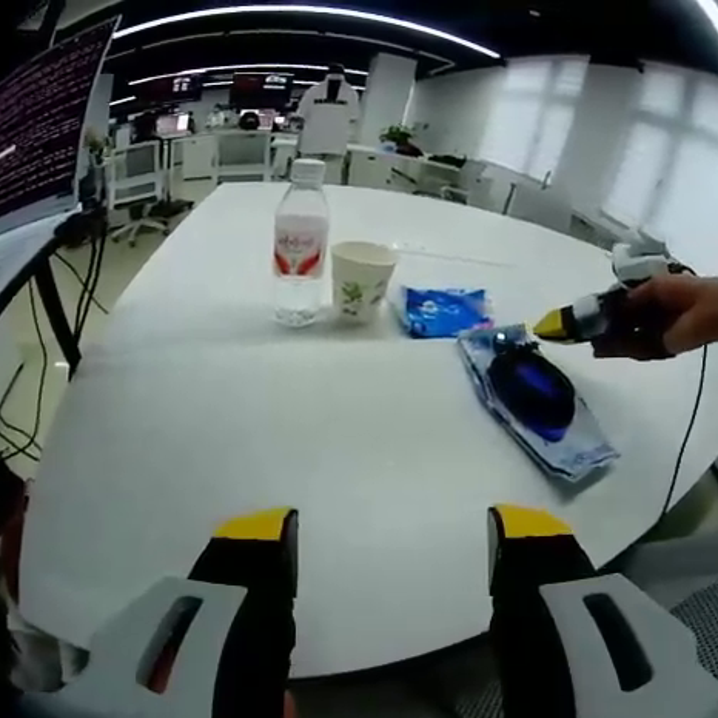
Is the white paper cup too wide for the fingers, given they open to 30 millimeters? yes
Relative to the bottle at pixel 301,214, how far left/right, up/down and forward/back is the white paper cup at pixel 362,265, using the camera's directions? right 55 millimeters, down 38 millimeters, forward 48 millimeters
